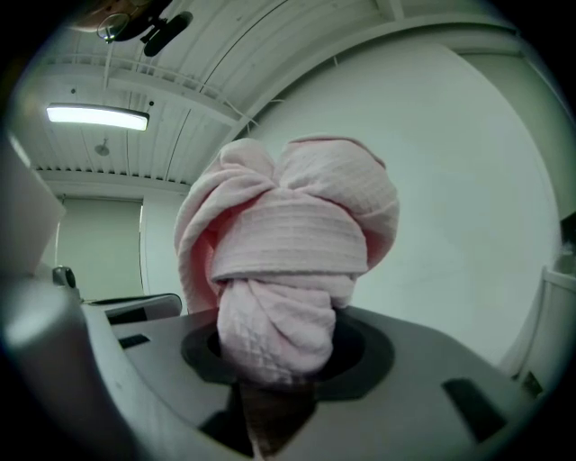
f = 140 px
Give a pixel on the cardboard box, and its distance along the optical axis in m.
cardboard box not found

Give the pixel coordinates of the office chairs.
no office chairs visible

